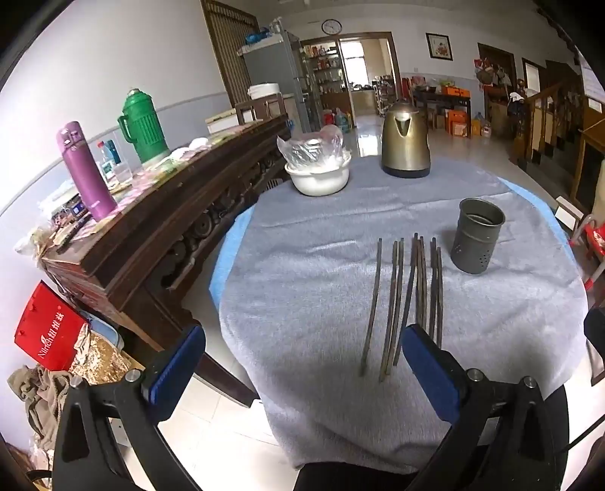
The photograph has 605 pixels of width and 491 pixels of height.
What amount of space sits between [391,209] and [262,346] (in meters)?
0.395

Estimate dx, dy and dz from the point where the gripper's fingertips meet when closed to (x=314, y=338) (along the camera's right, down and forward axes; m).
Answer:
(0.016, 0.072, 0.172)

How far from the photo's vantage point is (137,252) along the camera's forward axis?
332mm

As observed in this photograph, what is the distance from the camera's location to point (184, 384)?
81mm

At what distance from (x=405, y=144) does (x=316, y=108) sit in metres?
3.301

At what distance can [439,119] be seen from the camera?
319.4 cm

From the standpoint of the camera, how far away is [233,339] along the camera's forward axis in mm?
328

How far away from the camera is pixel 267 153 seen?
789mm

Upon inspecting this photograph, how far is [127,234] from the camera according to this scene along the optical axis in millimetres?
304

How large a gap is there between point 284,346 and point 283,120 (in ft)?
3.026

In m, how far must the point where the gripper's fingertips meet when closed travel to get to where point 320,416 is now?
0.174

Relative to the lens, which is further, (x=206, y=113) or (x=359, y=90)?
(x=359, y=90)

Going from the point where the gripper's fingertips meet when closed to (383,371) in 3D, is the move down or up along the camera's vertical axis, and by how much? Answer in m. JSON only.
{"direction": "down", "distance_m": 0.101}

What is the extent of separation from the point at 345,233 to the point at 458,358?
31.3 cm

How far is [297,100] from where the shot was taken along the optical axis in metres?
2.380

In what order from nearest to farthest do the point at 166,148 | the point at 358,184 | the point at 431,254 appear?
the point at 431,254
the point at 358,184
the point at 166,148

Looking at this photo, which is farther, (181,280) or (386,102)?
(386,102)

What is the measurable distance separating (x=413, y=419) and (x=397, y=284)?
202mm

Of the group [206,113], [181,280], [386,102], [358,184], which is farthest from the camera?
[386,102]

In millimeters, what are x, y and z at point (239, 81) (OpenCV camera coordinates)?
(-765, -2177, 2148)

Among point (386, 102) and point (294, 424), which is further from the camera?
point (386, 102)

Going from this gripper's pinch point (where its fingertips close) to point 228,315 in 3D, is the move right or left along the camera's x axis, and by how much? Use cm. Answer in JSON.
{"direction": "left", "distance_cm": 12.0}

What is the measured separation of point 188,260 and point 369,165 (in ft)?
2.058

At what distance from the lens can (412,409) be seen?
199 millimetres

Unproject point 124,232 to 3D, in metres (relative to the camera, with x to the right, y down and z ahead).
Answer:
(-0.292, -0.045, 0.298)

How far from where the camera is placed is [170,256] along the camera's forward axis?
1.344 feet

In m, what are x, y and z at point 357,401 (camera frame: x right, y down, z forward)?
(0.064, 0.163, 0.225)
